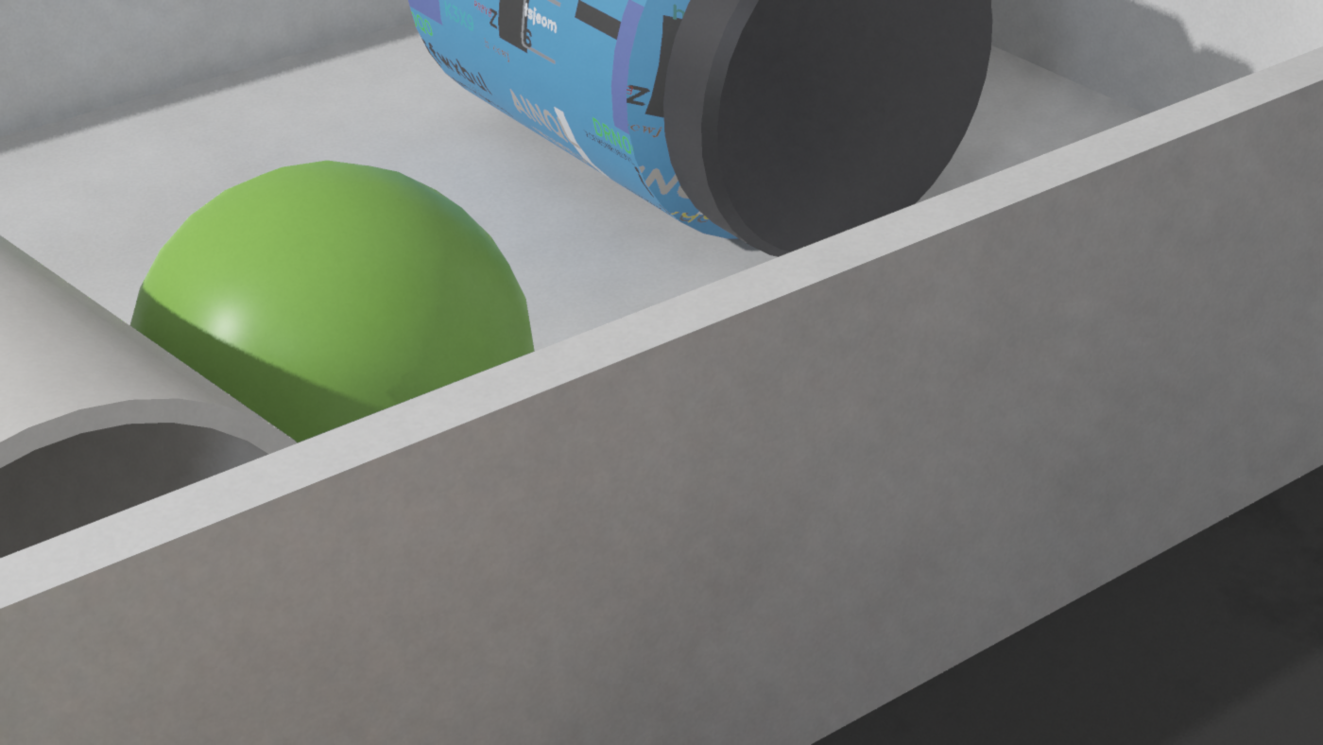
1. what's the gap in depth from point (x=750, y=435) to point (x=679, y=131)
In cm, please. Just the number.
11.3
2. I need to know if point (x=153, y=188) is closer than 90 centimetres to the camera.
Yes.
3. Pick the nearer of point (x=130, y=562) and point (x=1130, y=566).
point (x=130, y=562)
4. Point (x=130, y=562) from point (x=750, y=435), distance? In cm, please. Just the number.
8.0
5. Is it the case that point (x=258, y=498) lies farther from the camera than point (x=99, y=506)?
No.
